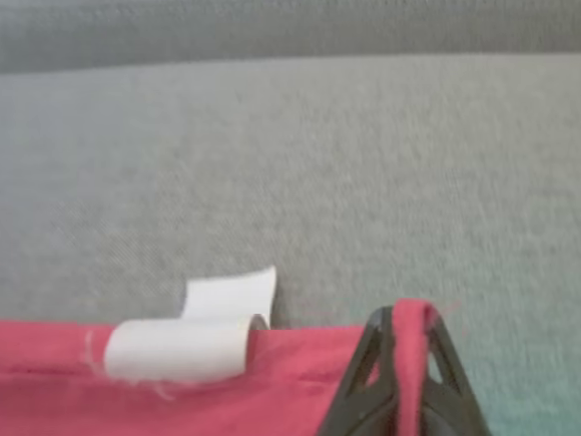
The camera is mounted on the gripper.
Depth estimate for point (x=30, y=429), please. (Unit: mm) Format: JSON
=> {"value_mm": 127}
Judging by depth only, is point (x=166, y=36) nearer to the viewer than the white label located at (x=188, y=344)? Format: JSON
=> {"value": false}
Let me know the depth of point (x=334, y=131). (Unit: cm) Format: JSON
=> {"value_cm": 19.8}
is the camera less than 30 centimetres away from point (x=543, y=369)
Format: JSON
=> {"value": true}
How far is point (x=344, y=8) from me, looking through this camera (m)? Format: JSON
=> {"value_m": 0.358}
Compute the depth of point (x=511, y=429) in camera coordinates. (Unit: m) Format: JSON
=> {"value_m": 0.106}
